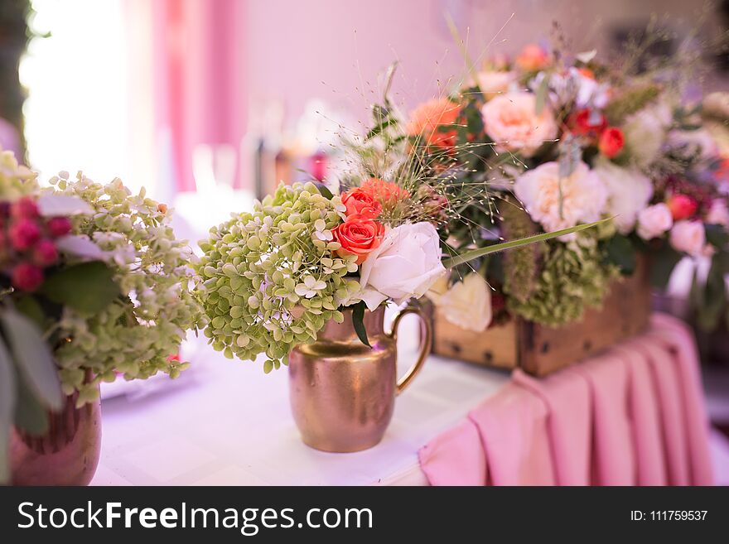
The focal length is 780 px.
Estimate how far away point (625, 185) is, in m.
0.760
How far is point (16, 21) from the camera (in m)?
1.180
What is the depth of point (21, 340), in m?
0.447
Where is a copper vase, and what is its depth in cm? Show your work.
Position in the image: (350, 382)
Edge pixels: (306, 444), (409, 308)
Apparent span = √((409 - 306)² + (444 - 308)²) = 171 px
Actual span ≈ 13.9 cm
Distance from the camera = focal length · actual span / apparent span = 780 · 13.9 / 171 = 63.4 cm
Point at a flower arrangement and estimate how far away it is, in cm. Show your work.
Position in the image: (328, 255)
Edge pixels: (205, 311), (590, 225)
Apparent span = √((590 - 205)² + (311 - 225)²) = 394 px
Actual span ≈ 29.3 cm
Distance from the camera = focal length · actual span / apparent span = 780 · 29.3 / 394 = 58.0 cm
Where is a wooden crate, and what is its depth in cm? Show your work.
Position in the image: (550, 339)
Edge pixels: (434, 353), (649, 310)
Apparent span = √((649 - 434)² + (353 - 310)²) = 219 px
Actual span ≈ 24.0 cm
Distance from the camera = focal length · actual span / apparent span = 780 · 24.0 / 219 = 85.5 cm
